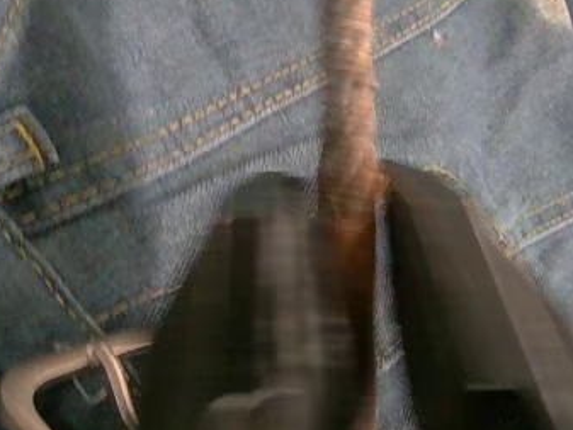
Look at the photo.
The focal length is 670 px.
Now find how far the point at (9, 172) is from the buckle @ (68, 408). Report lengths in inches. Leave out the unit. 1.8
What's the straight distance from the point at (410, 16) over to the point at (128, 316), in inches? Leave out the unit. 6.1
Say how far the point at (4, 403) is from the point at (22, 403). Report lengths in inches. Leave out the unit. 0.1
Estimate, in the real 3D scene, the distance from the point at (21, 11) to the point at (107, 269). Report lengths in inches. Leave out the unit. 2.4
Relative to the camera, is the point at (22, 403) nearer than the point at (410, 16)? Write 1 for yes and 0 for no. 1
